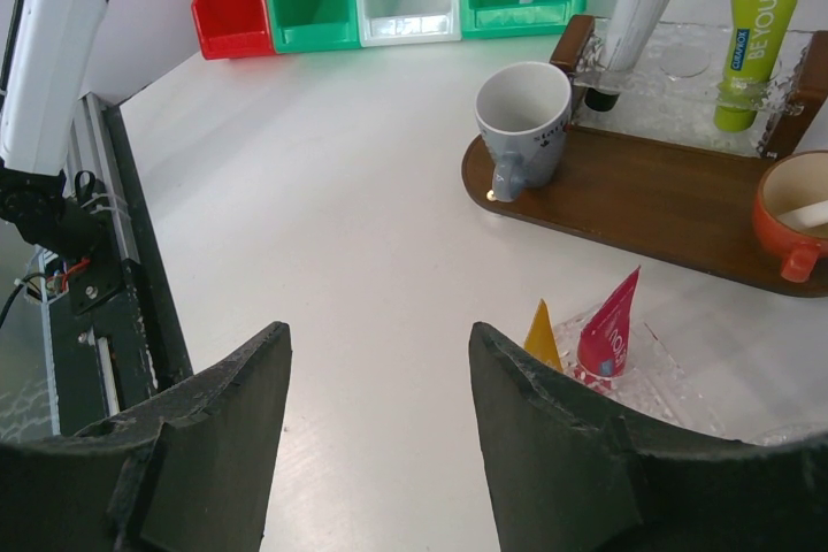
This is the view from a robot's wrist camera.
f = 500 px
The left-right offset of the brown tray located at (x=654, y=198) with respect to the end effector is 0.213 m right.
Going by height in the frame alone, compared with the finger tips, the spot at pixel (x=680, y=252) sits higher.
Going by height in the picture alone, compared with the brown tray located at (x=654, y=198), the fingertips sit lower.
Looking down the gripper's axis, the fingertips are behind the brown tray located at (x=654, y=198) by 0.210 m.
